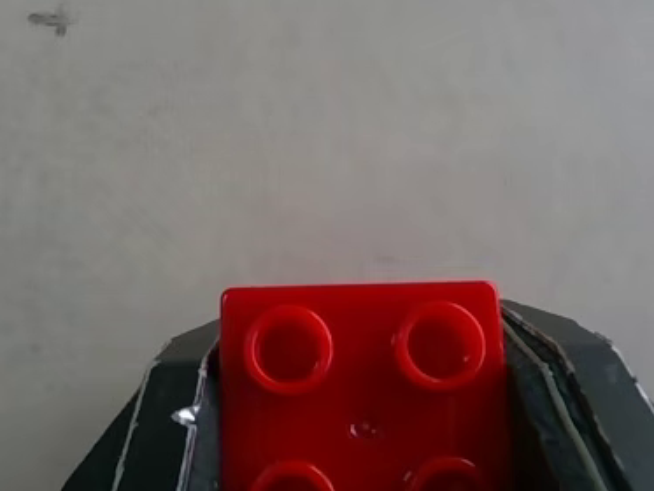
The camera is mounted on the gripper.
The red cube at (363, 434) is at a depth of 7.4 cm.
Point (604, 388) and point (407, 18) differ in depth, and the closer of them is point (604, 388).
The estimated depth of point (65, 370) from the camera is 11.6 cm.
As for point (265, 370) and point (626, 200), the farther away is point (626, 200).
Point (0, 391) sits 11.3 cm from the camera.
